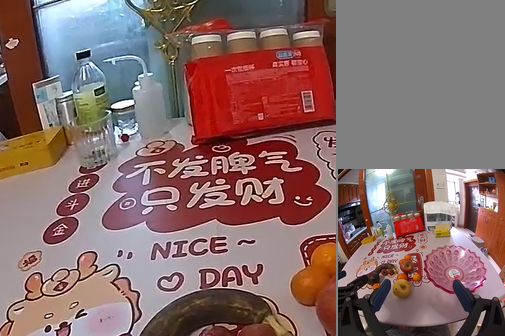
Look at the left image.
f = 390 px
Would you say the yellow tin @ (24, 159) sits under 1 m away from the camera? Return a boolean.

true

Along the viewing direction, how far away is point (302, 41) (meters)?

0.710

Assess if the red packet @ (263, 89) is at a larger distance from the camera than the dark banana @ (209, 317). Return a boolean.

true

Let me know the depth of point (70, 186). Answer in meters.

0.681

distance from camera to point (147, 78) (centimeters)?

76.8

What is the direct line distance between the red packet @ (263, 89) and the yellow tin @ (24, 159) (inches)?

19.1

